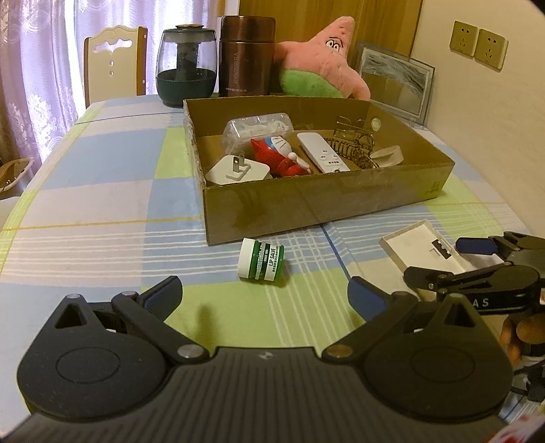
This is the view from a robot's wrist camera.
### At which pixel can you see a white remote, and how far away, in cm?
<322, 152>, 32.5 centimetres

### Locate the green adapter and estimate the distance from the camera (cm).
I'd need a view that shows the green adapter, and this one doesn't.

